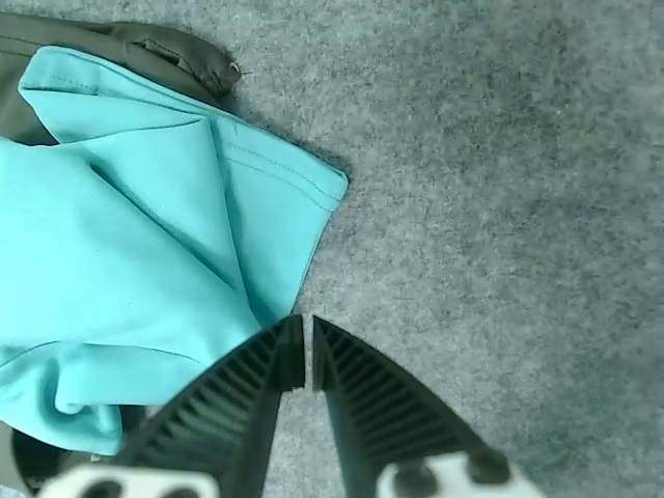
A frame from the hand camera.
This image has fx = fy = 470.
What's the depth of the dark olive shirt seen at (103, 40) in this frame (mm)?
177 millimetres.

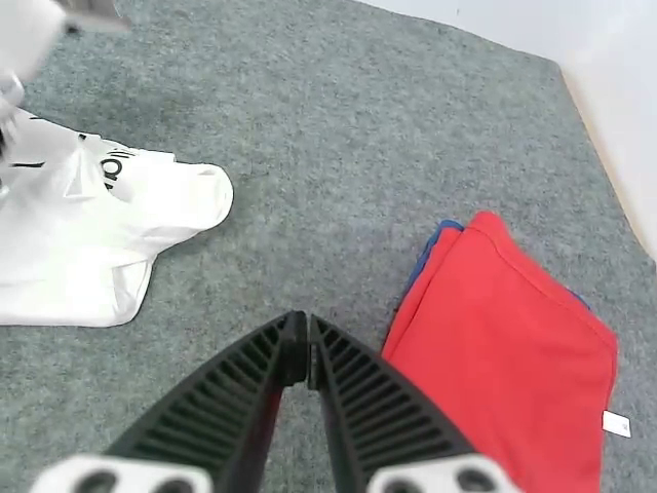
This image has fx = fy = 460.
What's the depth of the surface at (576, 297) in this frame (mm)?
369 millimetres.

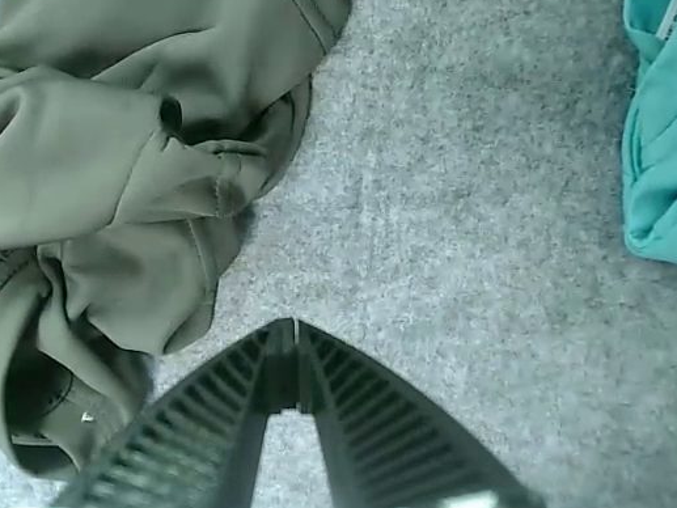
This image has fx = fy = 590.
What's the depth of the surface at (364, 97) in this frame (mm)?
207 millimetres.

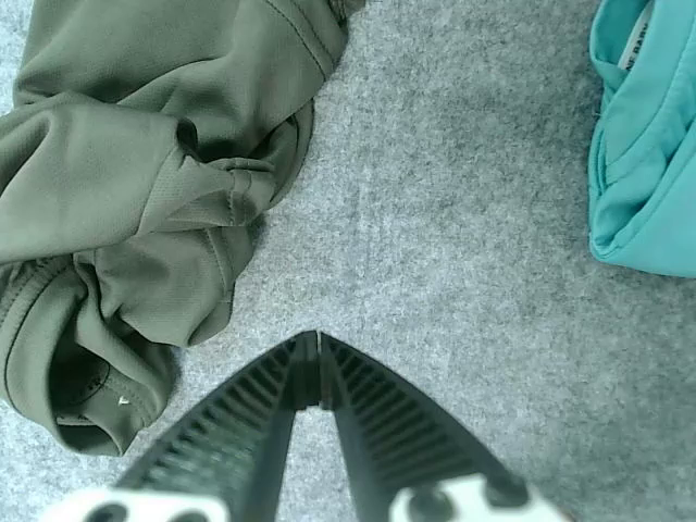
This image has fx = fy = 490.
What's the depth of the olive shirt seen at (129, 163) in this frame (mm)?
159 millimetres.

